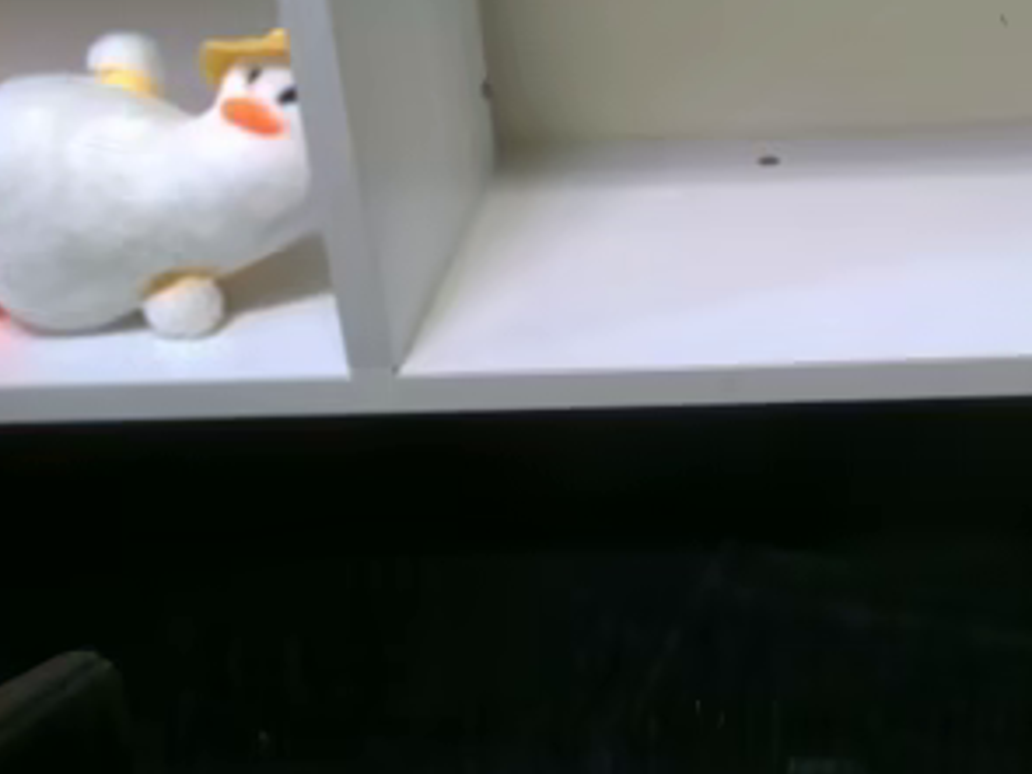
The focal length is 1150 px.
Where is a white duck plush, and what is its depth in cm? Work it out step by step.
Pixel: (117, 197)
Edge pixels: (44, 73), (51, 329)
Apparent size = sqrt((51 - 44)**2 + (329 - 73)**2) = 256 px
Actual size ~ 7.5 cm
Depth = focal length * actual size / apparent size = 1150 * 7.5 / 256 = 33.7 cm
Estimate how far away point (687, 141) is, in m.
0.460
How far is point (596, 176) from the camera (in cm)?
43.4
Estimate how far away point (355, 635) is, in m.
0.368
